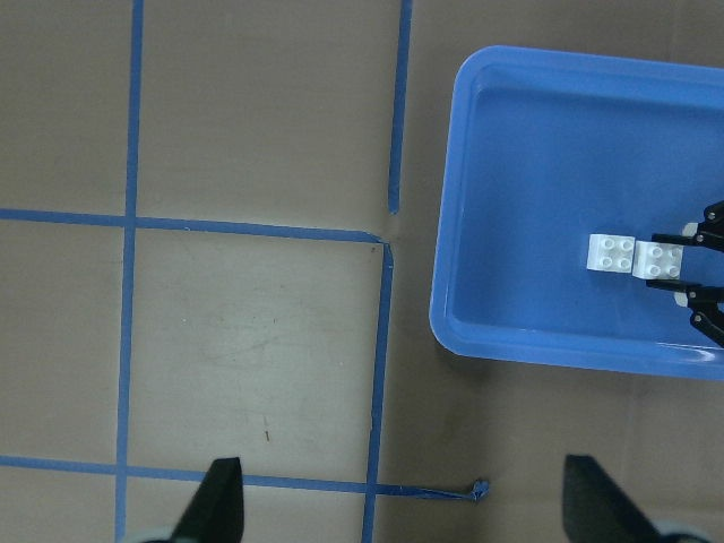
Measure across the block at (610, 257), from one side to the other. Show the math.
True size ~ 3.1 cm
Opposite edges: (609, 270), (612, 235)
Size in pixels = sqrt((612 - 609)**2 + (270 - 235)**2) = 35 px
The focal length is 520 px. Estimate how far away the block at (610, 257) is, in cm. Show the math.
Distance = focal length * true size / size in pixels = 520 * 3.1 / 35 = 46.1 cm
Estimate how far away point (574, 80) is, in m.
0.456
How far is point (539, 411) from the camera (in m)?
0.493
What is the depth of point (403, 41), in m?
0.467
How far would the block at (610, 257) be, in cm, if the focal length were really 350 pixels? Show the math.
Distance = focal length * true size / size in pixels = 350 * 3.1 / 35 = 31.0 cm
